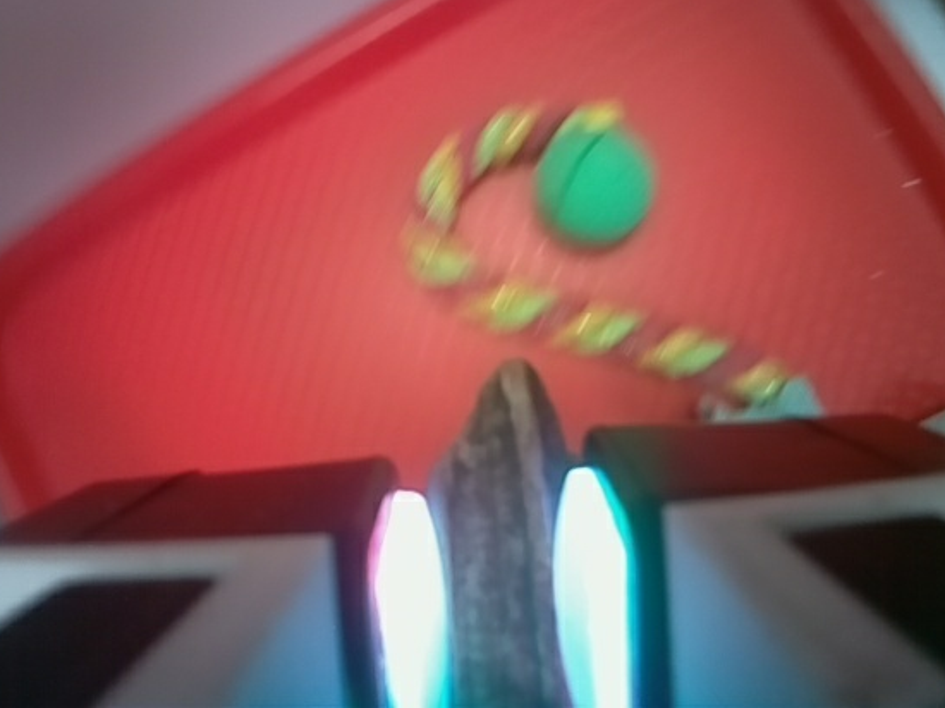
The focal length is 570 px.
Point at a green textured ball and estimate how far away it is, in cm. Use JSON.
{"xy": [595, 176], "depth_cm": 18.5}
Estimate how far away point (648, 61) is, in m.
0.222
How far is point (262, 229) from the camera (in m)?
0.230
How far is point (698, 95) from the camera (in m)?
0.220
